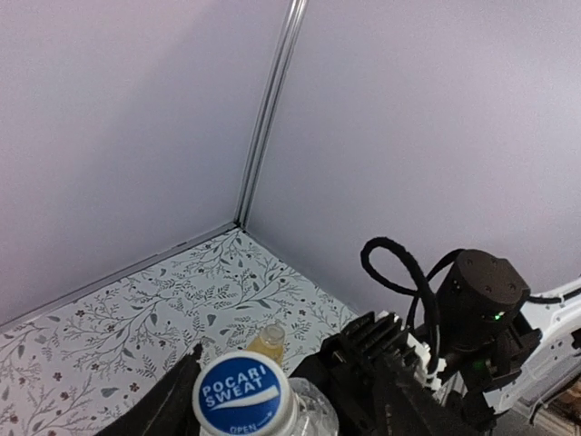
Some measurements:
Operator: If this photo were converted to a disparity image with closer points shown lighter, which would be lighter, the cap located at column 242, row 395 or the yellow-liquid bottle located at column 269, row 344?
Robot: the cap
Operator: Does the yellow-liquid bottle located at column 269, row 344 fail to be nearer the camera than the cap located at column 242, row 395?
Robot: yes
